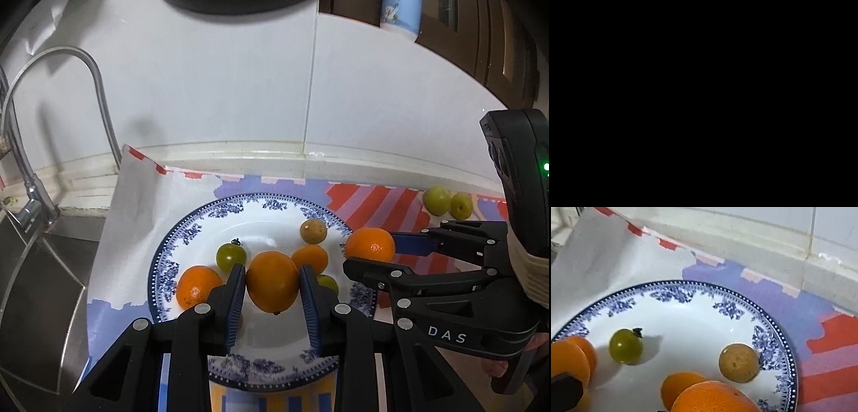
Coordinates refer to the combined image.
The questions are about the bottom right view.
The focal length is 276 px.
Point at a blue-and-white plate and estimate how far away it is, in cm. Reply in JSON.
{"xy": [775, 341], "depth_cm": 20.9}
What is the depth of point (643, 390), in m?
0.20
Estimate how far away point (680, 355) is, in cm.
21.8
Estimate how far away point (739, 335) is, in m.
0.22
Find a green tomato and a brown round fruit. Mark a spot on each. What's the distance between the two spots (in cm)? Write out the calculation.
Green tomato: at (626, 345), depth: about 20.5 cm
Brown round fruit: at (739, 361), depth: about 18.8 cm
Gap across the image: about 8.6 cm
Depth gap = 20.5 - 18.8 = 1.7 cm
Distance = sqrt(gap across the image^2 + depth gap^2) = sqrt(8.6^2 + 1.7^2) = 8.8 cm
